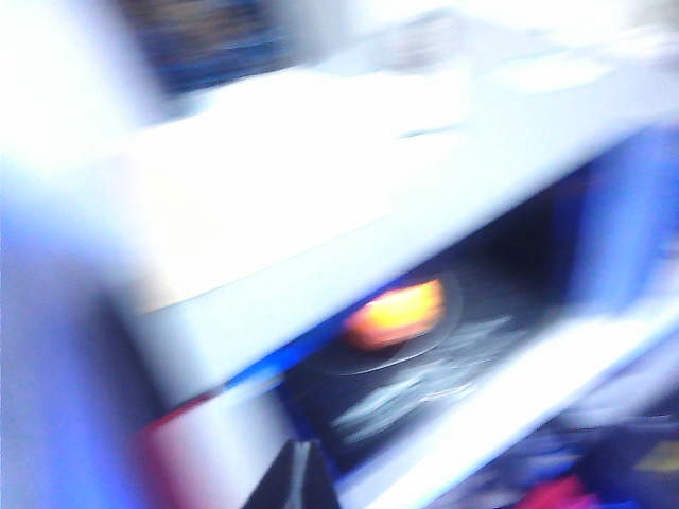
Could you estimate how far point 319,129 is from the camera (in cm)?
39.3

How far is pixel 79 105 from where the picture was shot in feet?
2.30

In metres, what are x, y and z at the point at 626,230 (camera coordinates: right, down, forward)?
(0.241, -0.022, 0.420)

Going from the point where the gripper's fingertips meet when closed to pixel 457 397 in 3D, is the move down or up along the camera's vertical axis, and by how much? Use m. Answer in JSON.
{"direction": "down", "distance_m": 0.097}

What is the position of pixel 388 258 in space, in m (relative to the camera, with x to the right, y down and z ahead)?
(0.024, 0.002, 0.288)

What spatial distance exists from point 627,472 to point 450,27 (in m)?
0.61

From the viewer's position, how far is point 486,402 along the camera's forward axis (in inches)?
19.37

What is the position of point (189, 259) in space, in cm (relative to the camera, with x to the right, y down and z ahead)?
(-10.4, 0.2, 31.5)

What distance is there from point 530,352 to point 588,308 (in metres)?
0.08

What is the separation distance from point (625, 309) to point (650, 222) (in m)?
0.12

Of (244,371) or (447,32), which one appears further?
(447,32)

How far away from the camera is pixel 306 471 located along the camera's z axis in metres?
0.09

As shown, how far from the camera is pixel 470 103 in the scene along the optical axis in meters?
0.39

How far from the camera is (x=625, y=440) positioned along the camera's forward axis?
2.207ft

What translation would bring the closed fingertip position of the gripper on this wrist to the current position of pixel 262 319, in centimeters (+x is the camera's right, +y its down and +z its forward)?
(-4.0, -0.2, 17.8)

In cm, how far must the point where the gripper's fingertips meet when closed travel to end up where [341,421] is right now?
37.7

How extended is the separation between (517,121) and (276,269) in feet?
0.70

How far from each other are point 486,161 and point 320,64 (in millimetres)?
232

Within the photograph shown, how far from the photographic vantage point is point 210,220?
338 mm

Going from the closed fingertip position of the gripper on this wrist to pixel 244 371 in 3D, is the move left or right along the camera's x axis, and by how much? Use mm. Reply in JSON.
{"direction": "left", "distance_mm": 45}

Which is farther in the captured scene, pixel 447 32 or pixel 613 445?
pixel 613 445

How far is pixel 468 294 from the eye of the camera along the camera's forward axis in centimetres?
53.0

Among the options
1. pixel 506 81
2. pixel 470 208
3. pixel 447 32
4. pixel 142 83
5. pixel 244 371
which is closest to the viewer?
pixel 244 371

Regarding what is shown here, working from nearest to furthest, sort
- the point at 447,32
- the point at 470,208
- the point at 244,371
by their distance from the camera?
1. the point at 244,371
2. the point at 470,208
3. the point at 447,32

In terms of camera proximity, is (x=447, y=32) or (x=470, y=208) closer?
(x=470, y=208)

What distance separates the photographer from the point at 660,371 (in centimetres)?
70.4

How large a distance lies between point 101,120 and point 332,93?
467mm
